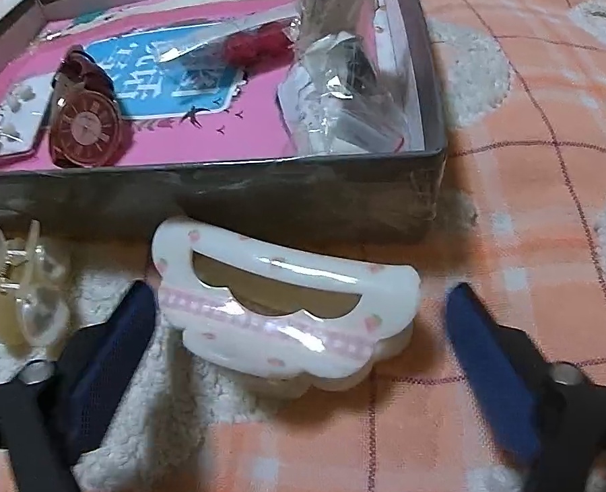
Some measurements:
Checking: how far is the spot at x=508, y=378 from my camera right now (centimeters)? 7.5 centimeters
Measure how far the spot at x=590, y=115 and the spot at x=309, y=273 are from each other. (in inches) 5.4 inches
